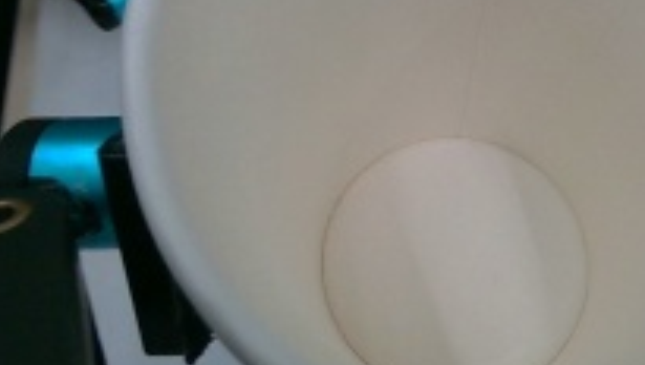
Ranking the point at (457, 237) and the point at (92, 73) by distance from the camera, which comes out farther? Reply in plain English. Looks like the point at (92, 73).
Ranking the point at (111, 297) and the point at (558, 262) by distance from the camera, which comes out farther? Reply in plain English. Looks like the point at (111, 297).
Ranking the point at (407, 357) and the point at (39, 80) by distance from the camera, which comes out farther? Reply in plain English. Looks like the point at (39, 80).
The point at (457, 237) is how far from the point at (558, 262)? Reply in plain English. About 18mm, straight-line.
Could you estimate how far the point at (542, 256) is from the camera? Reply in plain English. The depth is 117mm.
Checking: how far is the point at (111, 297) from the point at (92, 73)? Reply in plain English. Estimated: 120mm.
